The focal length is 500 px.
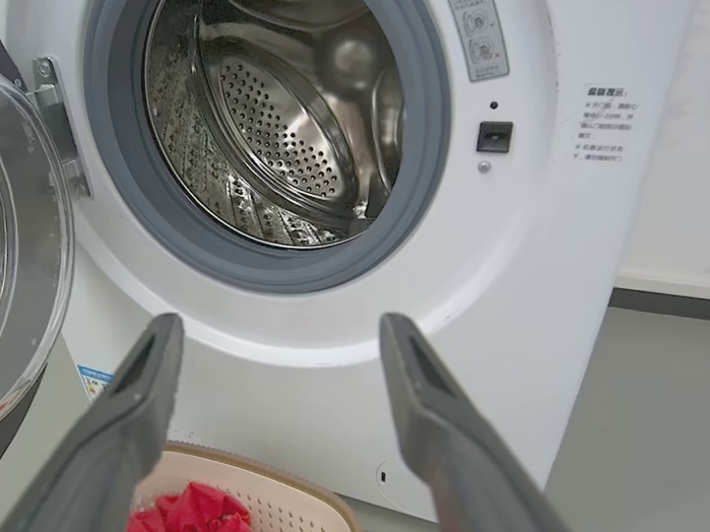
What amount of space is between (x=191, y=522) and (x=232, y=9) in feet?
2.318

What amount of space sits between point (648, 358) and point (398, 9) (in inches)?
31.54

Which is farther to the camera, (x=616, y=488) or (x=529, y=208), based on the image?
(x=616, y=488)

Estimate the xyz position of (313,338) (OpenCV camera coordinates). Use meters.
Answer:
(-0.046, 0.076, 0.524)

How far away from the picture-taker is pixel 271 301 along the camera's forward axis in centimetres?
51.6

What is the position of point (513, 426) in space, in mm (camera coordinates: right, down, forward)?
(147, 153, 493)

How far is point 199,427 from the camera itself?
63.5 centimetres

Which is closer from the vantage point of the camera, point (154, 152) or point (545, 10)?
point (545, 10)

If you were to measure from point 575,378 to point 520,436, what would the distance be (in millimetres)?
87

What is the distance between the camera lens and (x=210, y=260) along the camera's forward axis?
51.8 cm

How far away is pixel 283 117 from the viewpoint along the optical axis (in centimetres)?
81.0

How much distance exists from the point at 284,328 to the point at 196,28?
0.520 m

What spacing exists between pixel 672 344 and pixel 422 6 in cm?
84.4

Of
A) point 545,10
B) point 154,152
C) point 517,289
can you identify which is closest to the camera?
point 545,10

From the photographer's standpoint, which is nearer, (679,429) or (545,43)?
(545,43)

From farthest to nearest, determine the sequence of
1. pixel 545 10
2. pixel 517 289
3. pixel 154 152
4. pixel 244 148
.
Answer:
1. pixel 244 148
2. pixel 154 152
3. pixel 517 289
4. pixel 545 10

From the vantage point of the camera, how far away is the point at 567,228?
1.279ft

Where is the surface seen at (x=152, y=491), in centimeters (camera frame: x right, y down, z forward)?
(-23.3, 26.1, 53.3)

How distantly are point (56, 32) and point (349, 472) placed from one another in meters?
0.562

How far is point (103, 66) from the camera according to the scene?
442 mm

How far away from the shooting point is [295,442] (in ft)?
1.943

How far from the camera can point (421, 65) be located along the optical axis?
0.376 m

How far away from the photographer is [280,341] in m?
0.536
